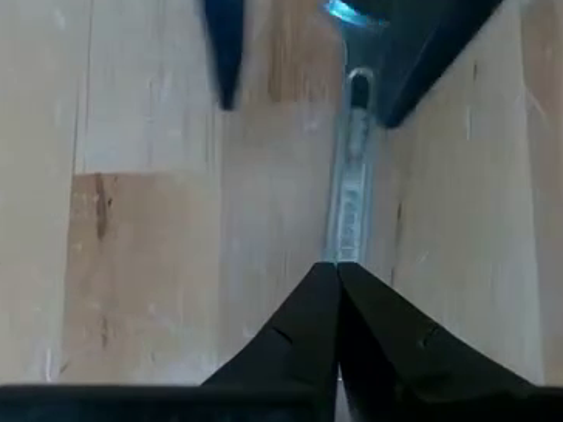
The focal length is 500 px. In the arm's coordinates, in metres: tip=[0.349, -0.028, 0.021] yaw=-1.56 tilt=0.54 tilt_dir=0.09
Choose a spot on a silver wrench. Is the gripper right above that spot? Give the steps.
Silver wrench: pixel (345, 195)
Going straight down, the gripper lands at: (337, 287)
Offset right in the picture ≈ 0.002 m
Offset up in the picture ≈ 0.025 m
Picture right, in the arm's axes = (cos(yaw), sin(yaw)) = (cos(-1.56), sin(-1.56)) = (0.011, -1.000)
Picture up, in the arm's axes = (-sin(yaw), cos(yaw)) = (1.000, 0.011)
Move = offset right × picture right + offset up × picture up = 0.002 × (0.011, -1.000) + 0.025 × (1.000, 0.011) = (0.025, -0.002) m
Goal = tip + move = (0.349, -0.028) + (0.025, -0.002) = (0.374, -0.030) m
Length of the move = √(0.025² + (-0.002)²) = 0.025 m
Lined up (within 0.02 m)? 0.025 ≥ 0.02, so no
